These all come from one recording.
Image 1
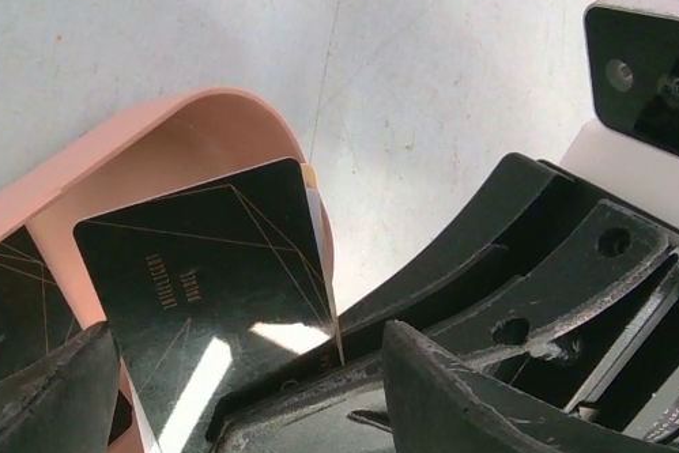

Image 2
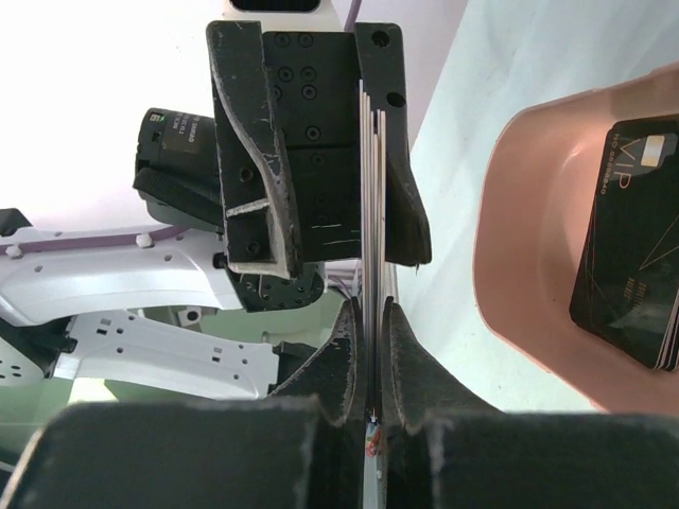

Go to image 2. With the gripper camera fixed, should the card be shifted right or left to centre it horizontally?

left

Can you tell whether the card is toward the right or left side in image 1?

left

